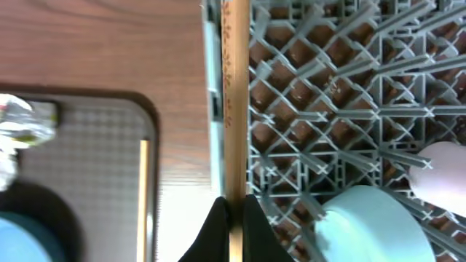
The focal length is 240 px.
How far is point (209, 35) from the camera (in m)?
0.226
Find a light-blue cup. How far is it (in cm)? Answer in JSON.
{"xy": [368, 221], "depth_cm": 21.6}
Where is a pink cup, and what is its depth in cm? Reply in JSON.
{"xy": [437, 171], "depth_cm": 24.8}
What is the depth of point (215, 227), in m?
0.067
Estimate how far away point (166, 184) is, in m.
0.339
